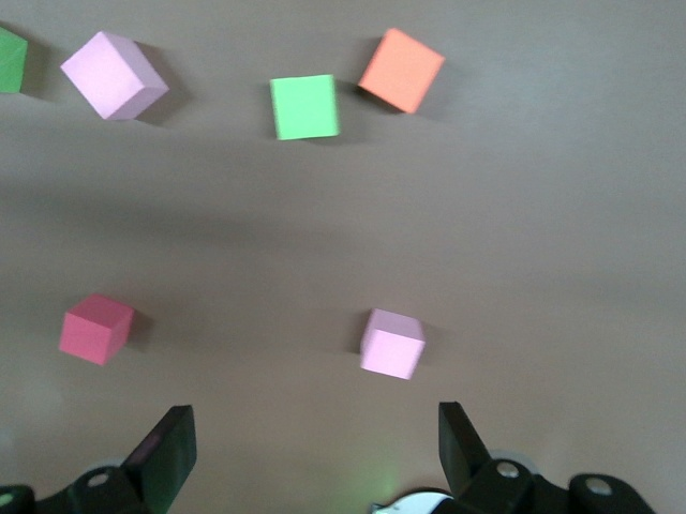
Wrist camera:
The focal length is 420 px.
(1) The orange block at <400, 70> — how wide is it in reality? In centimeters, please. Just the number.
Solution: 6.3
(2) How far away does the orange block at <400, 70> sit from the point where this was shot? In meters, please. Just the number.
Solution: 0.404
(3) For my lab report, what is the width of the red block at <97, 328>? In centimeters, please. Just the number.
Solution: 8.5
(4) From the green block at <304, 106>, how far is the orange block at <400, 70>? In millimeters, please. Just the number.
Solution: 101
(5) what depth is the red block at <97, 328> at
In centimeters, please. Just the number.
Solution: 52.4
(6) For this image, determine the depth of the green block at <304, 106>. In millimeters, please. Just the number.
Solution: 419
